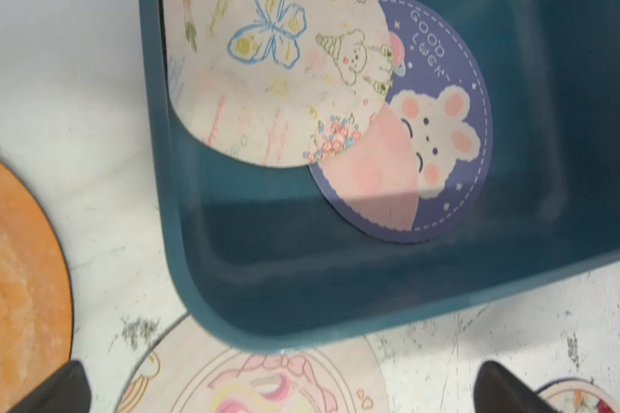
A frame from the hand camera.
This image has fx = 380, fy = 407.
Tell me how the hand must move, in its own frame, to be at the cream butterfly coaster at (265, 25). (Unit: centimeters) Just the number. Use signs: + is right and down and forward.
-1.5, -5.4, 18.5
how far do the fingers have to go forward to get to the navy bunny coaster at (435, 125)
(Unit: centimeters) Just the number.
21.2
does the tool need to go right to center on the navy bunny coaster at (435, 125)
Answer yes or no.
Yes
